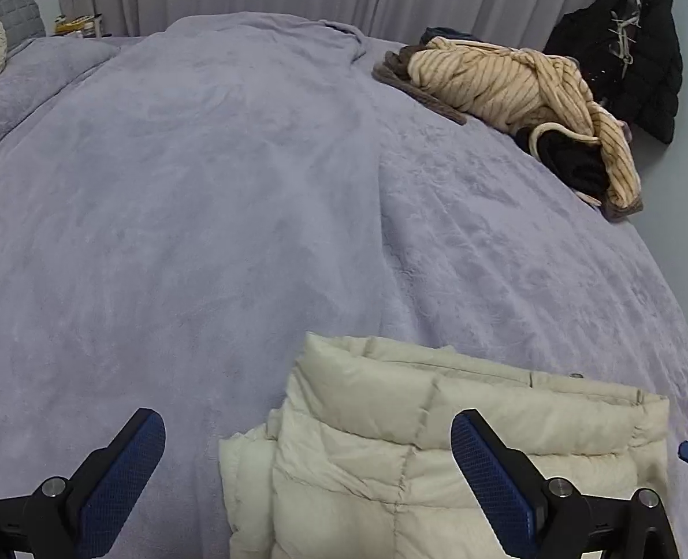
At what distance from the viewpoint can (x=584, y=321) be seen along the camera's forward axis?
16.26 inches

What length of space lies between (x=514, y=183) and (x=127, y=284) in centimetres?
63.7

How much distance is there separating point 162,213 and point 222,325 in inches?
5.84

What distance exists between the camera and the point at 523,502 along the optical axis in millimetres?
63

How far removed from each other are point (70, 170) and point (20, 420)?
0.323 meters

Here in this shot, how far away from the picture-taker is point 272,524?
0.184 meters

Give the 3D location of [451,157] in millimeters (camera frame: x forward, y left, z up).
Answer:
(588, -193, 217)

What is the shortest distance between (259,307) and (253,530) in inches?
7.19

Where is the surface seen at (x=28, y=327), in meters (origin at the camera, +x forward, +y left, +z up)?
(0.229, 0.286, -0.038)

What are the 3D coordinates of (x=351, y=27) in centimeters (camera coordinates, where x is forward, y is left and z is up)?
(89.7, -4.5, 77.6)

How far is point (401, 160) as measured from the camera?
0.511 metres

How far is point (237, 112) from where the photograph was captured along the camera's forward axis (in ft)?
1.545

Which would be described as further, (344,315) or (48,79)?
(48,79)

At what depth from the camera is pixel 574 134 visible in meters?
0.620

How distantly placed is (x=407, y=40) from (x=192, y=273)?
1439mm

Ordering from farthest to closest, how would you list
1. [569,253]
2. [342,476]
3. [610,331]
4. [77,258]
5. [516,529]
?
1. [569,253]
2. [610,331]
3. [77,258]
4. [342,476]
5. [516,529]

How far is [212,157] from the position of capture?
0.400 metres

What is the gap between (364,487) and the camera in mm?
191

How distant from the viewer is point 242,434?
23.0cm

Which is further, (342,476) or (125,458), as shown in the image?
(342,476)

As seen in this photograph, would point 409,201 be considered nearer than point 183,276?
No

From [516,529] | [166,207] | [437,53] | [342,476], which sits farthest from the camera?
[437,53]

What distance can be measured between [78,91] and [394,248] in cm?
62.8
